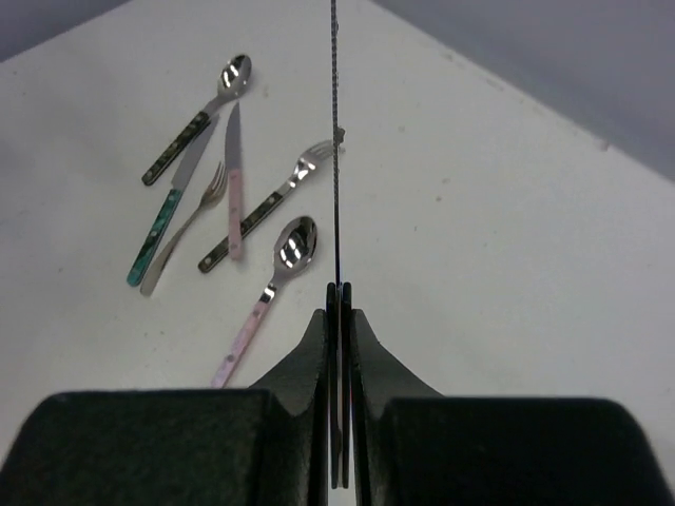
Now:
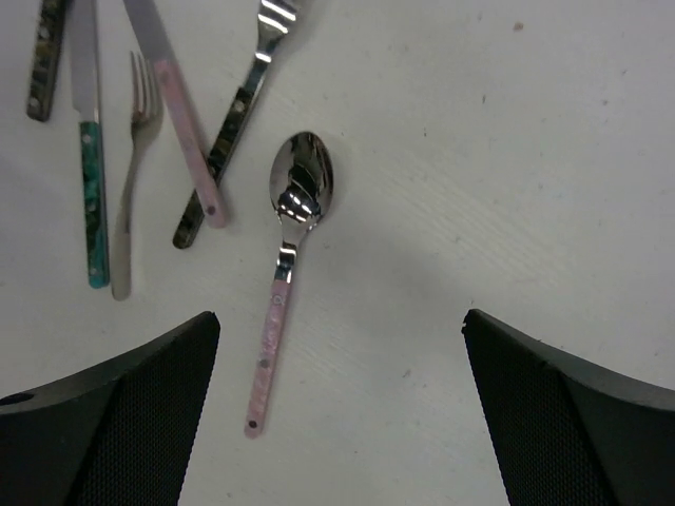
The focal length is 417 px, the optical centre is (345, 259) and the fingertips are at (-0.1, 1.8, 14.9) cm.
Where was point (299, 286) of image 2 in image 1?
[273, 312]
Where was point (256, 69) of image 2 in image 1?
[287, 186]
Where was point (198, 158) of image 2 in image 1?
[237, 219]
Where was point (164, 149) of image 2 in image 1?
[215, 214]
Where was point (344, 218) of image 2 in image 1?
[315, 277]
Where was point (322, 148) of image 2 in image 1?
[315, 227]
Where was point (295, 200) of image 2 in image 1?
[292, 245]
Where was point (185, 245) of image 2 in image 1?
[205, 270]
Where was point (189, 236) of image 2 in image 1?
[211, 264]
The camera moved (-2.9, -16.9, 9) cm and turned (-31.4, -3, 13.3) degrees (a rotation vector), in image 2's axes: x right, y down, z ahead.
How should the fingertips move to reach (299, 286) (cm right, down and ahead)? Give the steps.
Same point in image 1: (273, 312)
Lens distortion: small
Without the rotation = (273, 312) rotated by (31.4, 3, -13.3) degrees = (278, 89)
Disparity in y = 89 - 286 = -197 px
Pixels from centre = 89 - 259 = -170 px
Depth = (focal length · move down - pixels from centre · move ahead) / disparity = (417 · (-16.9) - (-170) · 9) / (-197) = (-7047.3 - (-1530)) / (-197) = -5517.3 / (-197) = 28.0 cm
Right of the camera = (x - centre x) · depth / focal length = (299 - 345) · 28.0 / 417 = -3.1 cm
Down from the camera = (y - centre y) · depth / focal length = (286 - 259) · 28.0 / 417 = 1.8 cm
From the fingertips = (right, down, depth) - fingertips = (-3.1, 1.8, 28.0) - (-0.1, 1.8, 14.9) = (-3.0, 0.0, 13.1) cm
Would the fingertips close on that exact spot? no
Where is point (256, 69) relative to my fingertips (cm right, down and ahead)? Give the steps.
Same point in image 1: (287, 186)
Lens distortion: small
Without the rotation = (287, 186) rotated by (31.4, 3, -13.3) degrees = (244, -83)
Disparity in y = -83 - 69 = -152 px
Pixels from centre = -83 - 259 = -342 px
Depth = (focal length · move down - pixels from centre · move ahead) / disparity = (417 · (-16.9) - (-342) · 9) / (-152) = (-7047.3 - (-3078)) / (-152) = -3969.3 / (-152) = 26.1 cm
Right of the camera ≈ -5.6 cm
Down from the camera ≈ -12.1 cm
From the fingertips = (right, down, depth) - fingertips = (-5.6, -12.1, 26.1) - (-0.1, 1.8, 14.9) = (-5.5, -13.9, 11.2) cm
Would the fingertips close on that exact spot? no
